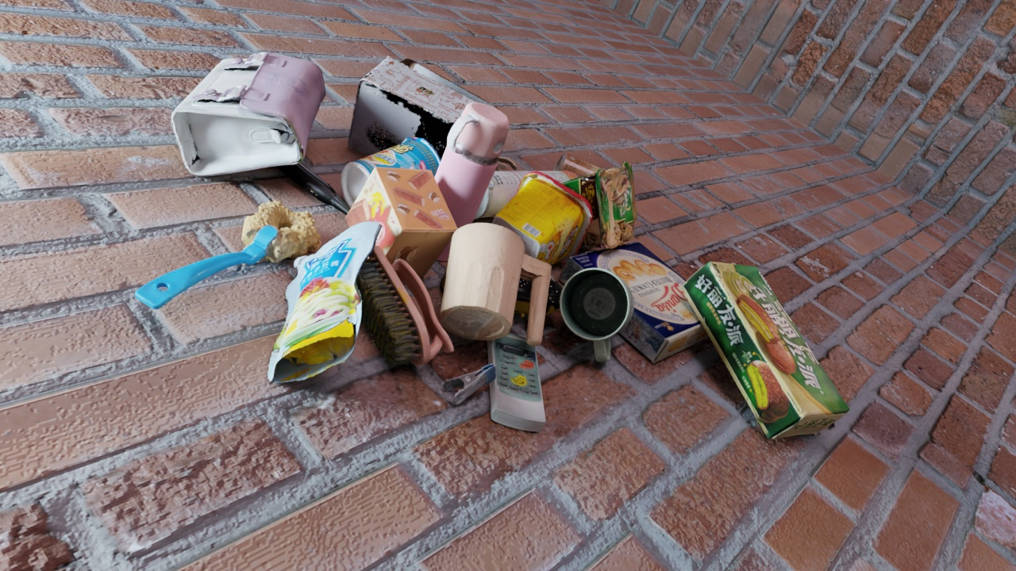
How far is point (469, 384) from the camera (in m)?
0.723
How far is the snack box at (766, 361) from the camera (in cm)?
96.1
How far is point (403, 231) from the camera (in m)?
0.812
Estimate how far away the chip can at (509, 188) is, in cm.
110.4
